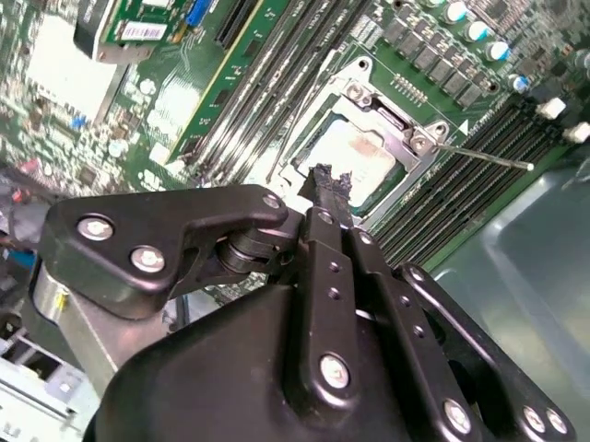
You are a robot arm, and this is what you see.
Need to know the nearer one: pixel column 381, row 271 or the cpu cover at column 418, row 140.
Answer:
pixel column 381, row 271
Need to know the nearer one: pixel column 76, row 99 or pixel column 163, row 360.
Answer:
pixel column 163, row 360
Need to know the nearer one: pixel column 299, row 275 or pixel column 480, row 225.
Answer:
pixel column 299, row 275
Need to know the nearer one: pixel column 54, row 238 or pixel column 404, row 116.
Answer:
pixel column 54, row 238
